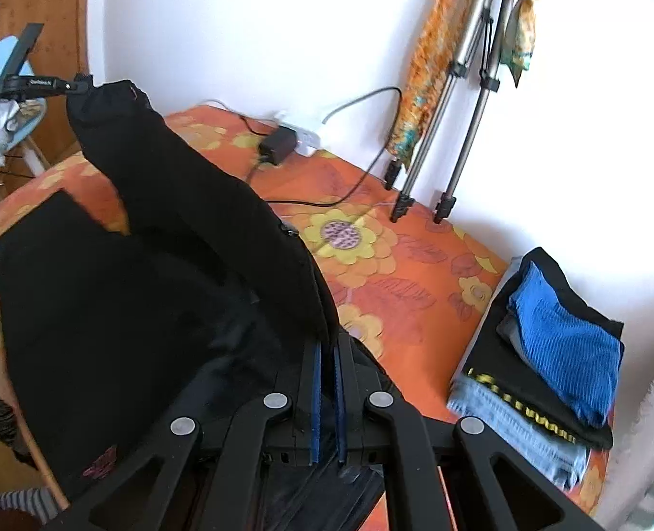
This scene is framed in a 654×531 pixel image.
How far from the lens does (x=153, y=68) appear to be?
0.767 m

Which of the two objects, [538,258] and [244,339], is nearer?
[244,339]

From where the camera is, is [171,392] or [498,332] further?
[498,332]

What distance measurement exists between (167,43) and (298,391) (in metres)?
1.076

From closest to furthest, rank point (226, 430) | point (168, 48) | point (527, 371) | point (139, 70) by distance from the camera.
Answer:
point (226, 430), point (527, 371), point (168, 48), point (139, 70)

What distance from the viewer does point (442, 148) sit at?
41.3 cm

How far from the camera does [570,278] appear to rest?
37.2cm

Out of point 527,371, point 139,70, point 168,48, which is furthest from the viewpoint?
point 139,70

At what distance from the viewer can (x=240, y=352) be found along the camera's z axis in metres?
0.251

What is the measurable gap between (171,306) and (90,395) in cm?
12.6

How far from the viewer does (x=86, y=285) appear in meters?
0.256

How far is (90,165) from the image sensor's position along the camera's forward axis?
1.415ft

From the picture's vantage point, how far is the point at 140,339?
0.236 metres

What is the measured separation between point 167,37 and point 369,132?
790 mm

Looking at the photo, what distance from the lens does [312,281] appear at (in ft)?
0.431

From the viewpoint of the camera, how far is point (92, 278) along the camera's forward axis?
0.867ft

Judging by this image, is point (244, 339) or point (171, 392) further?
point (244, 339)

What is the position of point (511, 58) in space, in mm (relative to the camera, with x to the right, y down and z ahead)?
(219, -244, 230)

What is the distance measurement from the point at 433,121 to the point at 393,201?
0.174m

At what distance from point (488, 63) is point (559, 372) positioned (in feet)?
1.297

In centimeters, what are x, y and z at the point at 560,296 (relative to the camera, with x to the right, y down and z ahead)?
(32.6, 4.3, 31.5)

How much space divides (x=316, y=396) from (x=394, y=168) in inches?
17.88

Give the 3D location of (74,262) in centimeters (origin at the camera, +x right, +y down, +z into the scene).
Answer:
(-32.0, -0.4, 27.3)
